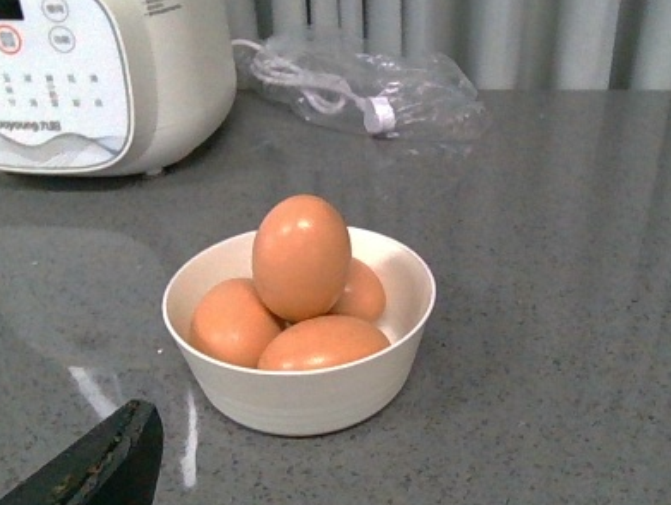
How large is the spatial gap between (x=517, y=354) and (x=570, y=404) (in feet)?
0.130

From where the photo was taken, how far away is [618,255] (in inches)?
16.04

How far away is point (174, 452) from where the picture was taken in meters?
0.282

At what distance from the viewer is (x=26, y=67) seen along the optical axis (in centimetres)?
45.5

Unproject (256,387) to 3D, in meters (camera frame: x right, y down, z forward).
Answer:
(-0.030, 0.051, 0.260)

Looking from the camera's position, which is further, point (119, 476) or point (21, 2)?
point (21, 2)

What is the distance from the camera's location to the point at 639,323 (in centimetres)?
34.6

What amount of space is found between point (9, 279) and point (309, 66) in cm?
34.1

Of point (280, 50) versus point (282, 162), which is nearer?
point (282, 162)

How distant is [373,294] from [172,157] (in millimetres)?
258

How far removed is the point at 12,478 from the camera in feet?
0.900

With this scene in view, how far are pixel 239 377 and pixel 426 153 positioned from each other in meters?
0.346

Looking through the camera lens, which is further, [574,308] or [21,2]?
[21,2]

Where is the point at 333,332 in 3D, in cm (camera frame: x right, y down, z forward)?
(-0.1, 3.2, 27.7)

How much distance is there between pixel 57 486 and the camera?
78mm

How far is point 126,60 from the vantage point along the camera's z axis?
1.473ft

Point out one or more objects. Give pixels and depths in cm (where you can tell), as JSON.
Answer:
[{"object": "cable", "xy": [380, 115]}, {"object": "bowl", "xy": [299, 390], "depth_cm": 25.8}]

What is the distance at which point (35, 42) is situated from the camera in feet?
1.462
